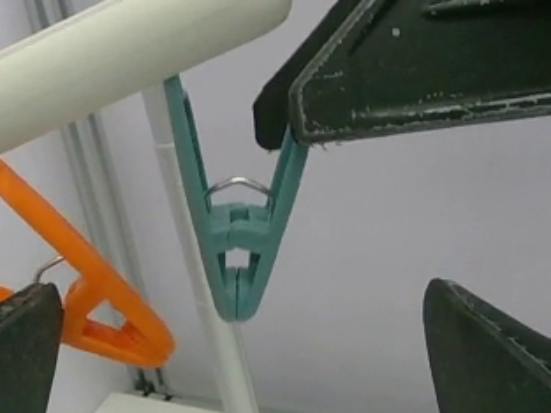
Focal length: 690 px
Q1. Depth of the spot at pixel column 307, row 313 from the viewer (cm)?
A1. 69.1 cm.

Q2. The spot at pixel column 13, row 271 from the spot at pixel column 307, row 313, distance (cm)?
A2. 28.7 cm.

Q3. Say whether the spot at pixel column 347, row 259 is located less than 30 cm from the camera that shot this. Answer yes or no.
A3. No.

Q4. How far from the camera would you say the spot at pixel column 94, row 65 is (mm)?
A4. 139 mm.

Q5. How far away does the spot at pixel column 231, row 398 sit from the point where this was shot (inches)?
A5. 18.3 in.

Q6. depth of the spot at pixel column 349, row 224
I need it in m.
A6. 0.634 m.

